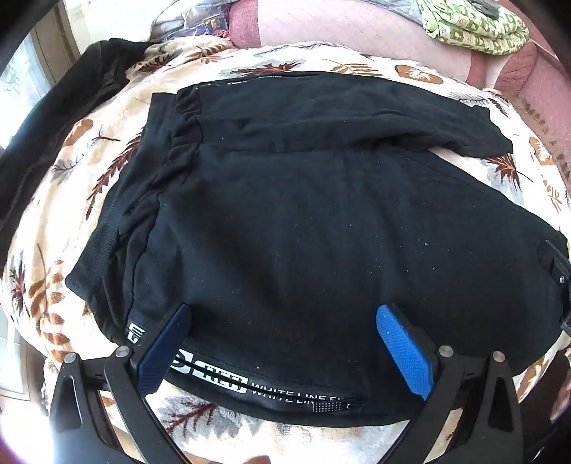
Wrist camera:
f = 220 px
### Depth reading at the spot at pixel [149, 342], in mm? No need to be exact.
Roughly 66 mm

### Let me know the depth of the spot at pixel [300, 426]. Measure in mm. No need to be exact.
Roughly 83 mm

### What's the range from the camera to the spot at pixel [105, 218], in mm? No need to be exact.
Roughly 130 mm

